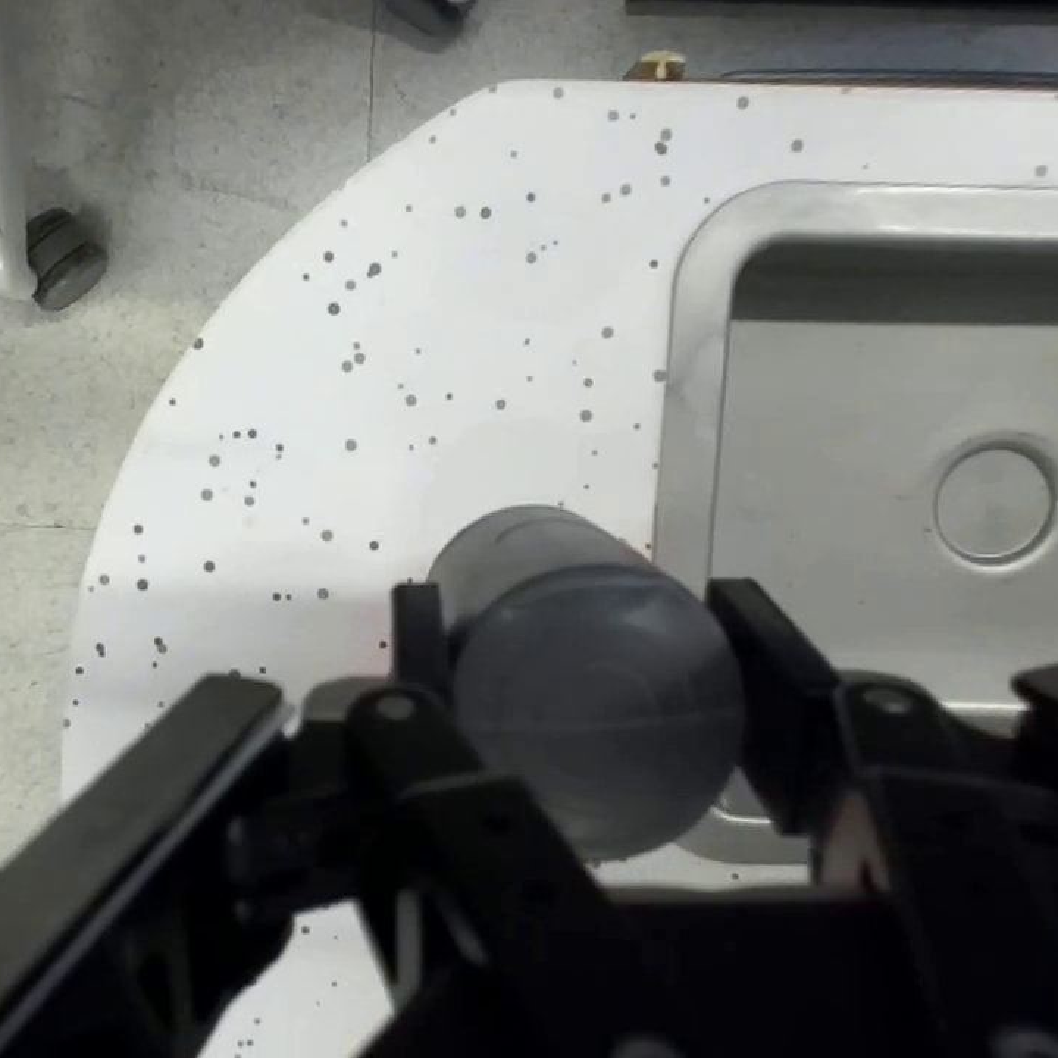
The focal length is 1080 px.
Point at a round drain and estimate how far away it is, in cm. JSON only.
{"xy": [998, 490], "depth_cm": 34.7}
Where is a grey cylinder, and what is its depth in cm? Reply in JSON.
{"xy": [600, 710], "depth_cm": 14.6}
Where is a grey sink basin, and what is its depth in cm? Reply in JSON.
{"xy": [1004, 420], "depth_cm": 34.3}
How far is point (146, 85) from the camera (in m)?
0.80
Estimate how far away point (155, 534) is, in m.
0.29
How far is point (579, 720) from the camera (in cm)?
14.6
